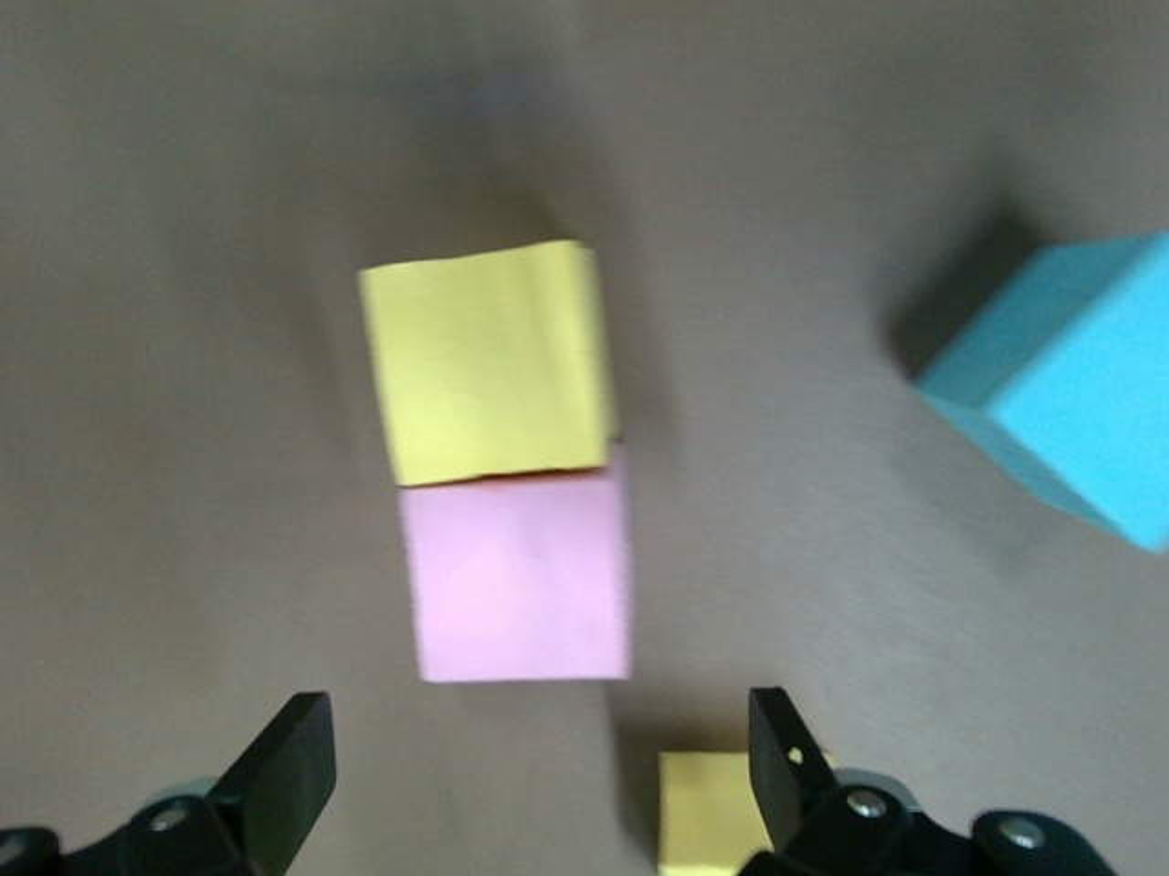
> If motion from the yellow block at (488, 338)'s position to the blue block at (1053, 382)'s position continued one more equal step, would it end up to the right or left of the blue block at (1053, 382)?
right
> If this photo were mirrored horizontally, would the blue block at (1053, 382) appear to the left or right of the pink block at (517, 557)?
left
